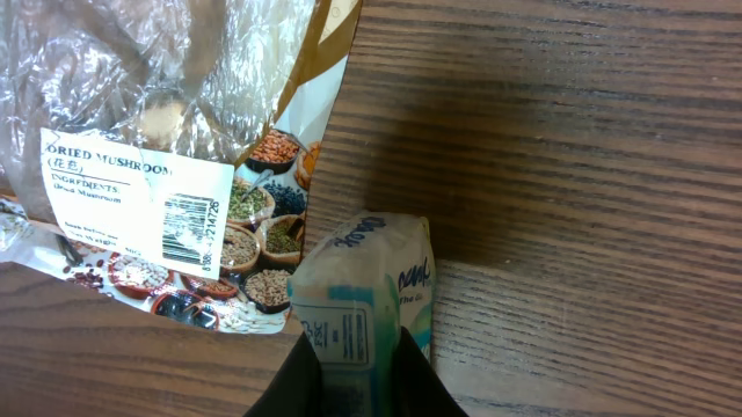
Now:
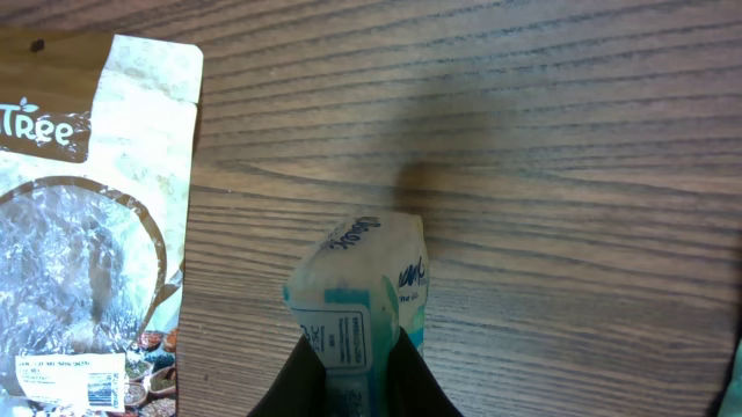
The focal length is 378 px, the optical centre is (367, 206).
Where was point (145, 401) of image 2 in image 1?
[254, 266]
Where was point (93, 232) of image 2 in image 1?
out of view
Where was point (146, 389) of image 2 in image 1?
[258, 246]
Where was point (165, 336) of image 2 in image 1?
[301, 152]
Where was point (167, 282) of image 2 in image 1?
[327, 39]
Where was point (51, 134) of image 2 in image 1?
out of view
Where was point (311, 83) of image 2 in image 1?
out of view
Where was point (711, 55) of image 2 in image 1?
out of view
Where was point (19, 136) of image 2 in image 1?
out of view
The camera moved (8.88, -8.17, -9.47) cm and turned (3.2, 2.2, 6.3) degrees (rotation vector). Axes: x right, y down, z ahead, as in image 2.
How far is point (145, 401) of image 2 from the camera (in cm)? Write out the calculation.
Same point in image 1: (254, 266)
Lens distortion: small
Corrected for the turn = (254, 266) rotated by (-3.2, -2.2, -6.3) degrees = (245, 302)
Parallax in x = 245 - 145 = 100 px
Pixels from centre = 245 - 367 = -122 px
Depth = (focal length × move right - pixels from centre × move ahead) / parallax = (378 × 8.88 - (-122) × (-9.47)) / 100 = (3356.64 - 1155.34) / 100 = 2201.3 / 100 = 22.0 cm
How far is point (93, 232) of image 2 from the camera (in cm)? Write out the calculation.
Same point in image 1: out of view, so can't triangulate
Estimated depth ≈ 18.9 cm
